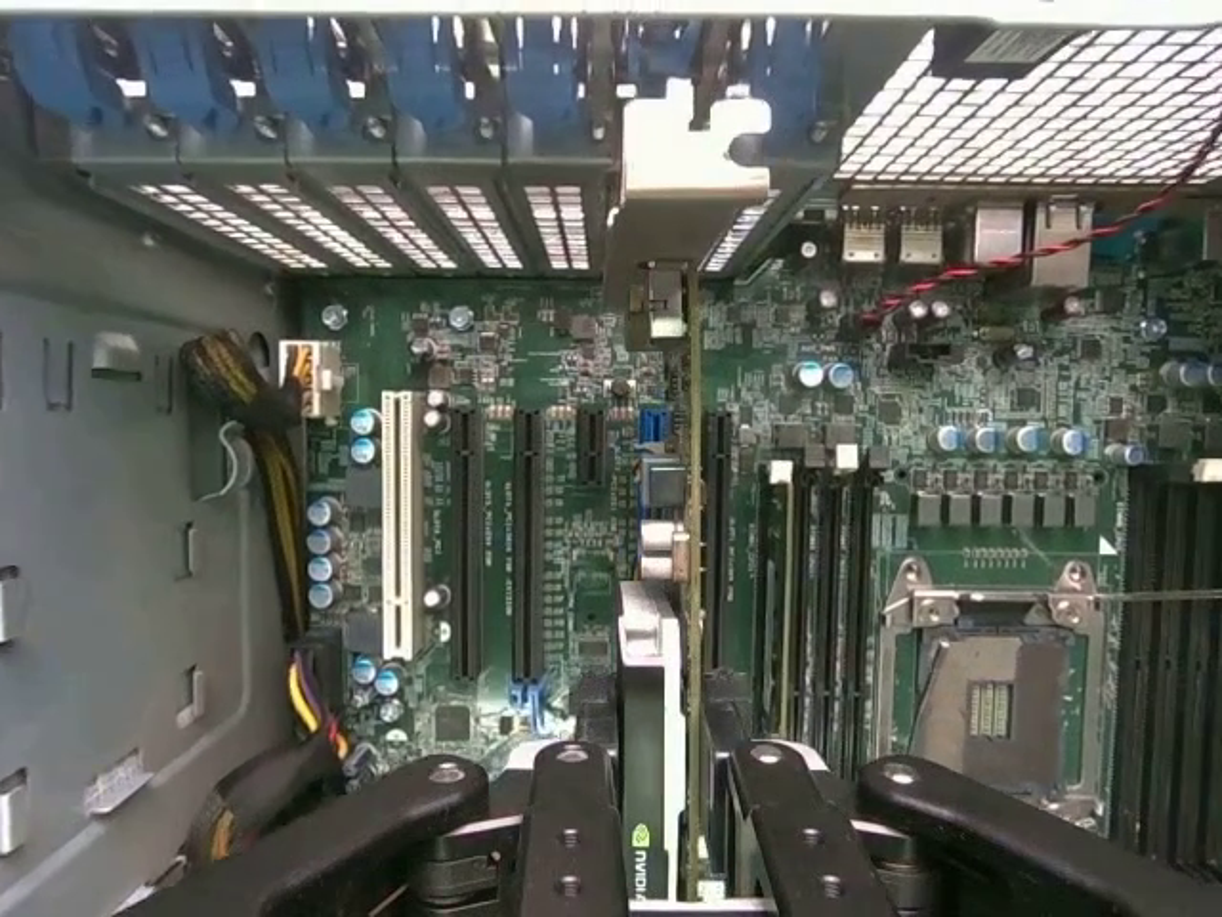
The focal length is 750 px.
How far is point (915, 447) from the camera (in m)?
0.251
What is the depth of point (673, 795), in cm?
13.1
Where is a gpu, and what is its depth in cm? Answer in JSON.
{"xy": [653, 767], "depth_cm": 13.1}
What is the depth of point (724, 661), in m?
0.253
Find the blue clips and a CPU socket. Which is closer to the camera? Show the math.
Blue clips: at (308, 79), depth ~ 12.5 cm
CPU socket: at (993, 698), depth ~ 25.4 cm
Compare the depths: 12.5 < 25.4
Answer: blue clips
